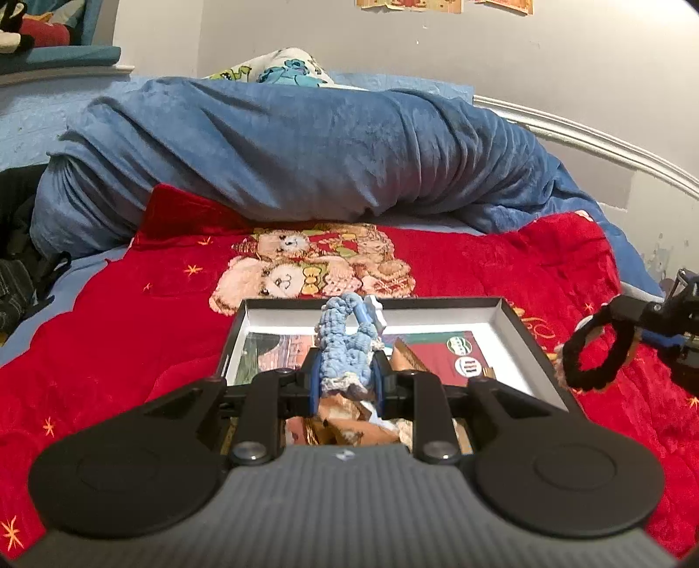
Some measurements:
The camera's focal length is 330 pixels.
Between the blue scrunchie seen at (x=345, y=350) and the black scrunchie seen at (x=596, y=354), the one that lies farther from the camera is the black scrunchie.
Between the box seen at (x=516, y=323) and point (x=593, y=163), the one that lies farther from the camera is point (x=593, y=163).
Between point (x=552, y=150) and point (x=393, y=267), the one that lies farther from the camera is point (x=552, y=150).
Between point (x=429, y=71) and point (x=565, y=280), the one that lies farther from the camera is point (x=429, y=71).
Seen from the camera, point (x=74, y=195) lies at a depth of 0.444 m.
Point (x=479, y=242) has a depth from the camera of 0.636 m.
